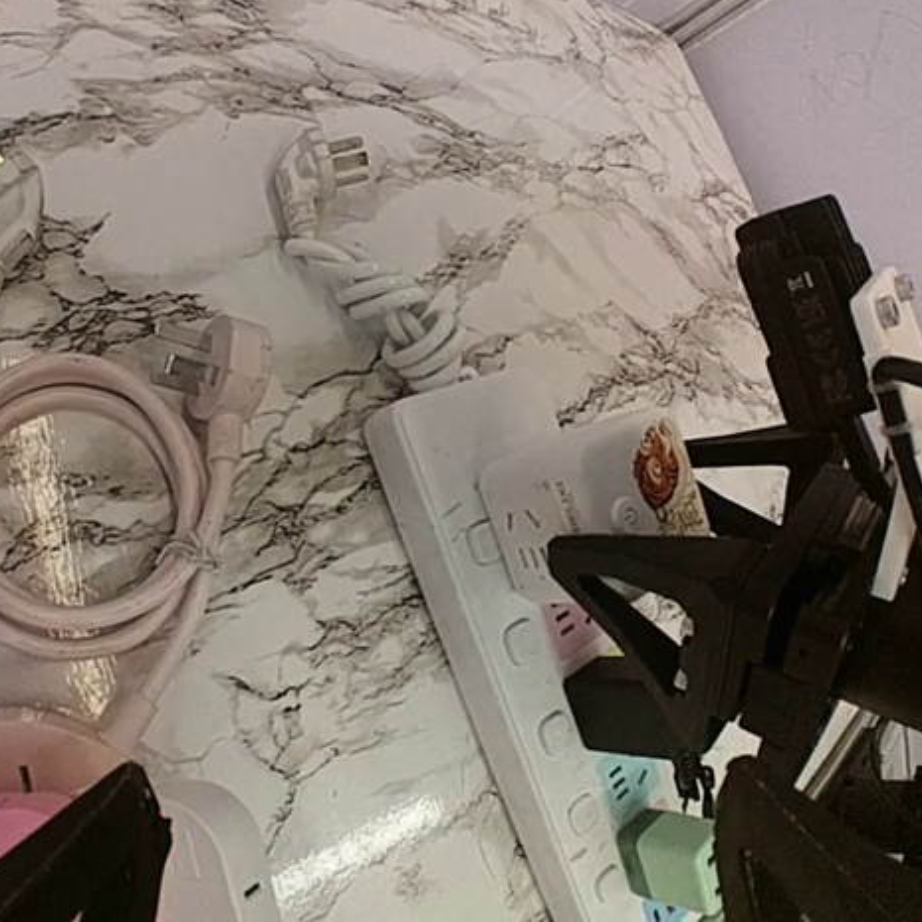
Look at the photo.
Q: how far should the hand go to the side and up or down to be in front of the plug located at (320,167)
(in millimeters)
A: 49 to the left, 90 up
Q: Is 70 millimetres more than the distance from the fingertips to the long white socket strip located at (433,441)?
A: No
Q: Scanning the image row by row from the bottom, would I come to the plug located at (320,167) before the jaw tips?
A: No
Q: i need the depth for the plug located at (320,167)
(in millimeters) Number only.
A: 264
